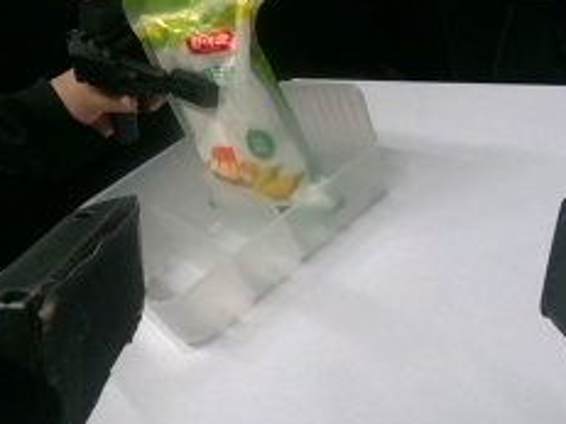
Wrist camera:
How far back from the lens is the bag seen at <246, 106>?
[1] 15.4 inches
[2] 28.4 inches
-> 1
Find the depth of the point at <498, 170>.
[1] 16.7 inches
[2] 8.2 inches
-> 1
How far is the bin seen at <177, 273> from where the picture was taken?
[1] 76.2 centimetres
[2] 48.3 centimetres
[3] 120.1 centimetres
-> 2
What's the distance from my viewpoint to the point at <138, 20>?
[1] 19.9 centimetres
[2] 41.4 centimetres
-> 2
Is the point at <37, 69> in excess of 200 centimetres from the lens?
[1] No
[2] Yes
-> 1
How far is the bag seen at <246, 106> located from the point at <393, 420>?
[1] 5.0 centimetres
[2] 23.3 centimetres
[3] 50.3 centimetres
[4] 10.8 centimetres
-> 2
